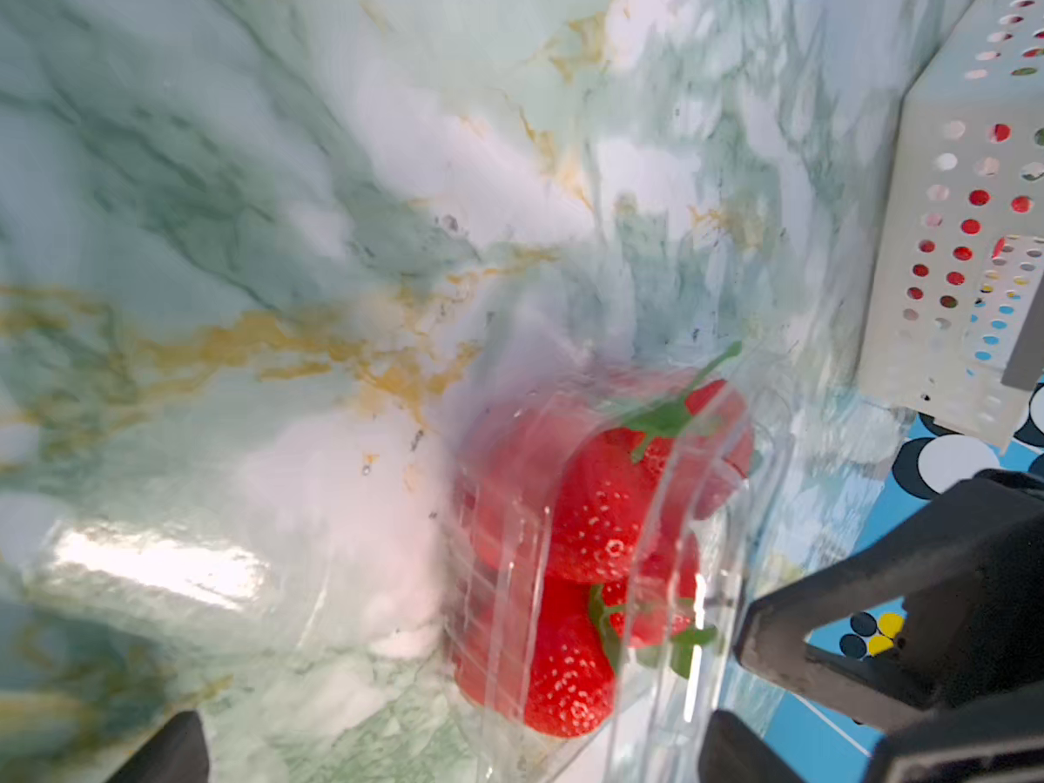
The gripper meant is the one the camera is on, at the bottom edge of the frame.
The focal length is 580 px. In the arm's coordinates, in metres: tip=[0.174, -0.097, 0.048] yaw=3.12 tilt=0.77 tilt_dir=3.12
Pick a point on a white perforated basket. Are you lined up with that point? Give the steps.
White perforated basket: at (1033, 111)
Spot straight below the gripper: (311, 612)
Gap right in the picture ≈ 0.310 m
Gap up in the picture ≈ 0.083 m
Picture right, in the arm's axes = (cos(yaw), sin(yaw)) = (cos(3.12), sin(3.12)) = (-1.000, 0.022)
Picture up, in the arm's axes = (-sin(yaw), cos(yaw)) = (-0.022, -1.000)
Move = gap right · picture right + gap up · picture up = 0.310 · (-1.000, 0.022) + 0.083 · (-0.022, -1.000) = (-0.312, -0.076) m
New position = tip + move = (0.174, -0.097) + (-0.312, -0.076) = (-0.138, -0.173) m
Length of the move = √((-0.312)² + (-0.076)²) = 0.321 m
Lined up (within 0.02 m)? 0.321 ≥ 0.02, so no
